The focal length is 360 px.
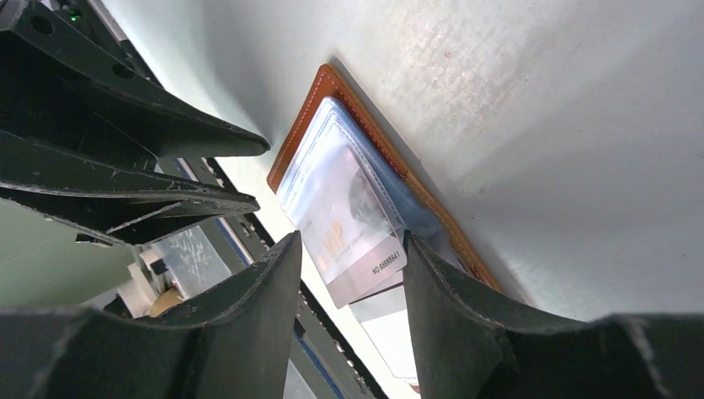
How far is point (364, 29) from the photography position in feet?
0.43

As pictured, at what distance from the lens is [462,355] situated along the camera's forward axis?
68 millimetres

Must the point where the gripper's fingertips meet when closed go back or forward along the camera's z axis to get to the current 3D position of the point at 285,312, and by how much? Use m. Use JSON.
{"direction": "back", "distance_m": 0.039}

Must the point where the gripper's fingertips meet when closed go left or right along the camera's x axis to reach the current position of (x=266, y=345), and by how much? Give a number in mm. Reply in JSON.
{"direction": "left", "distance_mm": 20}

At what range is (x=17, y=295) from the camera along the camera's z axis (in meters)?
1.51

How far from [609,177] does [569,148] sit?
1.2cm

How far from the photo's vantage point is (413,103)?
12.8 centimetres

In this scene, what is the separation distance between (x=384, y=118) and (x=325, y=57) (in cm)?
3.8

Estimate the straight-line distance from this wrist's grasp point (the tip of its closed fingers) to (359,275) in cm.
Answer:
2.5

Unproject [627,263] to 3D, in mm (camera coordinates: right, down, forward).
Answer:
(76, 18, 99)

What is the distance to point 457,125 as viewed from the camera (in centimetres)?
12.0

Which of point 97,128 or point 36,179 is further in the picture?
point 97,128

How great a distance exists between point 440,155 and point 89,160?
151 mm

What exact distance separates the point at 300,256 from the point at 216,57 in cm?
14.6

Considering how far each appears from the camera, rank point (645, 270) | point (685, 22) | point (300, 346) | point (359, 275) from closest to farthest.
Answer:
point (685, 22)
point (645, 270)
point (359, 275)
point (300, 346)

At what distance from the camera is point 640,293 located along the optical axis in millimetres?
100

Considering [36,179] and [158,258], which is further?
[158,258]

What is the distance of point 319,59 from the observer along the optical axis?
154 mm

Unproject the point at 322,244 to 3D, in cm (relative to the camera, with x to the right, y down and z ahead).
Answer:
(-1.7, 2.3, 18.3)

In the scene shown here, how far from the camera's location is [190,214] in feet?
0.66

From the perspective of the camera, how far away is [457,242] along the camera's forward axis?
137 millimetres

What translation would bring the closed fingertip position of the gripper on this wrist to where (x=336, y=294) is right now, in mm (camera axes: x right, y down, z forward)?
(-8, 33, 38)

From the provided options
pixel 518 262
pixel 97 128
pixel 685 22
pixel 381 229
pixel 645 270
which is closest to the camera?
pixel 685 22

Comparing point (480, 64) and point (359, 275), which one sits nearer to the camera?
point (480, 64)

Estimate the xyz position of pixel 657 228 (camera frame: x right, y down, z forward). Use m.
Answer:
(0.077, 0.007, 0.091)

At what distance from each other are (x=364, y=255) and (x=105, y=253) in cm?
195.9

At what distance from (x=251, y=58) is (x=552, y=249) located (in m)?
0.17
